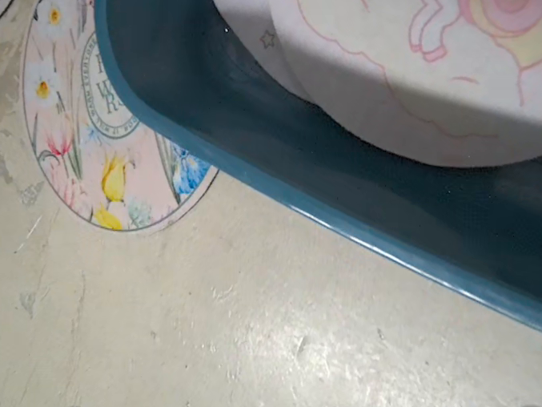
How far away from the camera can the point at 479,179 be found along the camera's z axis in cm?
21.6

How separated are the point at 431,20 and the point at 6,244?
33.7cm

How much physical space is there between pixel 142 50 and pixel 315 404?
182 mm

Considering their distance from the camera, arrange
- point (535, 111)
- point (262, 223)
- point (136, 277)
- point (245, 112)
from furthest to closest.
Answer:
1. point (136, 277)
2. point (262, 223)
3. point (245, 112)
4. point (535, 111)

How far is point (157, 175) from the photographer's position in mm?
324

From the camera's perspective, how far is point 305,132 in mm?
244

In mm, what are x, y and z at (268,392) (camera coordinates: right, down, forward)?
(0, 92, 298)

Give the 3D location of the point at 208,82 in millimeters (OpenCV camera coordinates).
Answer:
(-29, -55, 255)

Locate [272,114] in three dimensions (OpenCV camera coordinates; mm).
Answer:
(1, -40, 252)

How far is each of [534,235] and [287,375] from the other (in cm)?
15.1

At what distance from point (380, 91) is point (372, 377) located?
12.8 cm

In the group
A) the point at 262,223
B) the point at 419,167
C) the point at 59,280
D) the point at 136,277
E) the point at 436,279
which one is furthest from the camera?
the point at 59,280

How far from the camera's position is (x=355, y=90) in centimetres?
23.2

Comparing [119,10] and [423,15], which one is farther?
[119,10]

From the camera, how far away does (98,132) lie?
13.66 inches

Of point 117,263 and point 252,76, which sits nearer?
point 252,76

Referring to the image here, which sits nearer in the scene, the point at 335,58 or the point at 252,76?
the point at 335,58

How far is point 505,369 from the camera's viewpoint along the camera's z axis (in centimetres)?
23.2

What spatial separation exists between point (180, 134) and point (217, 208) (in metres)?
0.10

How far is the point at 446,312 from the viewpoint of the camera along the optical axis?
243 millimetres

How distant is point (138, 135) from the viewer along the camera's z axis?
1.081 ft

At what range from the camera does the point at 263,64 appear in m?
0.27
